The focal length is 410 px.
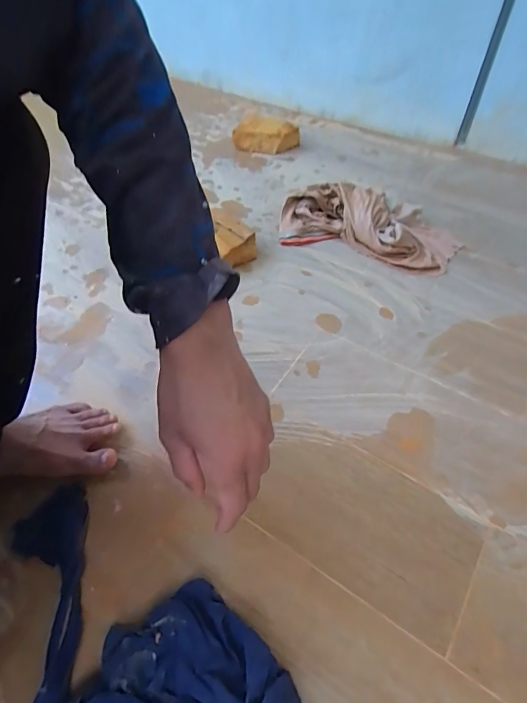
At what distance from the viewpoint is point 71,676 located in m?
0.382

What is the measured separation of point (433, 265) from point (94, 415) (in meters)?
0.604

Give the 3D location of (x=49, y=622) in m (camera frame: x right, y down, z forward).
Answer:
(-0.218, 0.276, 0.416)

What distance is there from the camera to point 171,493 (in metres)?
0.490

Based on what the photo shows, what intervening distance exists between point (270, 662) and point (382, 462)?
24.5cm

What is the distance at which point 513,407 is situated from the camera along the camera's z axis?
55.7cm

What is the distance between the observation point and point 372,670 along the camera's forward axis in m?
0.384

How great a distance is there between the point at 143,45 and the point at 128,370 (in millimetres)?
443

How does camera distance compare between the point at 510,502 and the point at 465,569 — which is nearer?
the point at 465,569

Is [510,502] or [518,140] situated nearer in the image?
[510,502]

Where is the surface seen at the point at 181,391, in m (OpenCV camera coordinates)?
(-0.057, 0.028, 0.283)

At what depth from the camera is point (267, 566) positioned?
44.4 cm

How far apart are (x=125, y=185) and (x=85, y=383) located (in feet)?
1.363

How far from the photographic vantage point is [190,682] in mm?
363

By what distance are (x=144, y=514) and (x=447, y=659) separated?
1.116 ft

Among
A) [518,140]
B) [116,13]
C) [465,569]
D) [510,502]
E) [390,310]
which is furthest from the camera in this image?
[518,140]

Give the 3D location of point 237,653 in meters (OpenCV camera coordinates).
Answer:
(-0.024, 0.277, 0.376)

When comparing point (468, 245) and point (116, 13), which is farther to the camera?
point (468, 245)

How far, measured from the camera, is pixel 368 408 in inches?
22.05

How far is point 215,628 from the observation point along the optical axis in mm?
388

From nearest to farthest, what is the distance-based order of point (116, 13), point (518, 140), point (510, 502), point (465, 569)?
point (116, 13)
point (465, 569)
point (510, 502)
point (518, 140)

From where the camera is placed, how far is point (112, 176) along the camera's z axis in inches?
9.75

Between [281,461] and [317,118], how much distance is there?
0.999m
